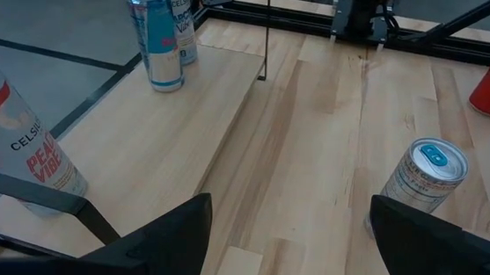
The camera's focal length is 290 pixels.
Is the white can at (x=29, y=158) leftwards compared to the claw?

Yes

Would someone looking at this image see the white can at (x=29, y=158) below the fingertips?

No

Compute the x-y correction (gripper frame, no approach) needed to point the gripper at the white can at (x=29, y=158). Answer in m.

Left 0.218m, down 0.024m

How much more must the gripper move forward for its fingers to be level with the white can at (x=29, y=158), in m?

0.129m

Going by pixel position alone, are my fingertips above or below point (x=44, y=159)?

Below

